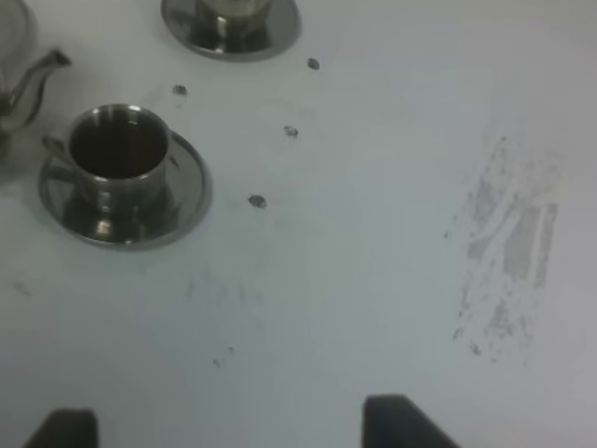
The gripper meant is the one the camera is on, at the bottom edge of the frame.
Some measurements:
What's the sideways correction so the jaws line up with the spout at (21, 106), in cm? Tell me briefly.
10.0 centimeters to the left or so.
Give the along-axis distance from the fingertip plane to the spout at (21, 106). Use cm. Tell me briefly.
Looks like 38.2 centimeters.
